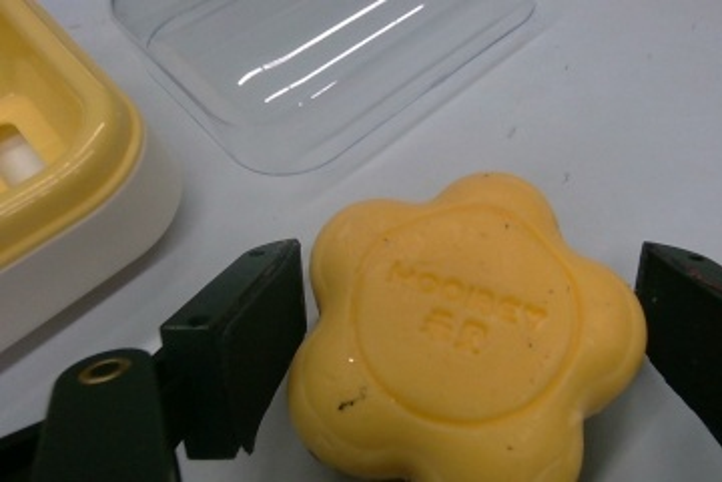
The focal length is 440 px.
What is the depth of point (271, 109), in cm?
14.0
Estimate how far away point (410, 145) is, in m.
0.132
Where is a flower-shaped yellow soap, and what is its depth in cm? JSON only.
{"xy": [474, 346], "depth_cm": 6.9}
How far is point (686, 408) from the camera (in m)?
0.097
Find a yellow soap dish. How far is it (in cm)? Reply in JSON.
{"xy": [89, 195], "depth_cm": 8.7}
